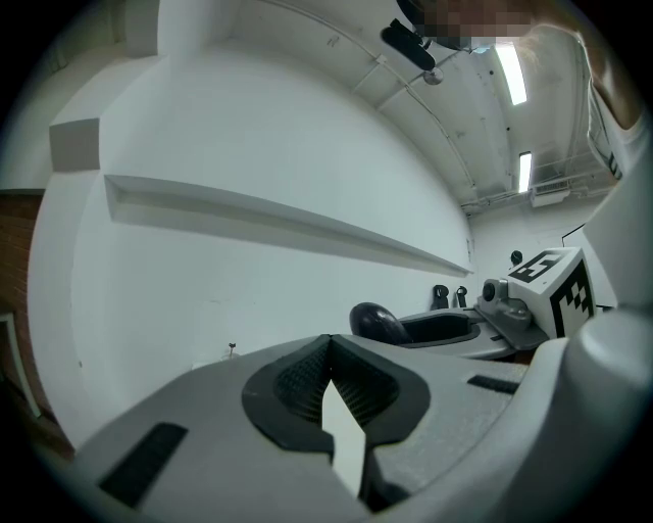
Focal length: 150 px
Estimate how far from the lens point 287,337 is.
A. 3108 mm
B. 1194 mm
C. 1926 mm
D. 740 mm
D. 740 mm
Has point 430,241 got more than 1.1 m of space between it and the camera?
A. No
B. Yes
B. Yes
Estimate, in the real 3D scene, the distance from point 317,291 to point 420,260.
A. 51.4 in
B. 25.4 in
A. 51.4 in
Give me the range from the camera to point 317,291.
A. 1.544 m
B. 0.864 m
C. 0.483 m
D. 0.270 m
B. 0.864 m
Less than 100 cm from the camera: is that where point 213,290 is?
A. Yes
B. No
A. Yes
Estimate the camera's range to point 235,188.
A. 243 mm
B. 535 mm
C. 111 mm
B. 535 mm
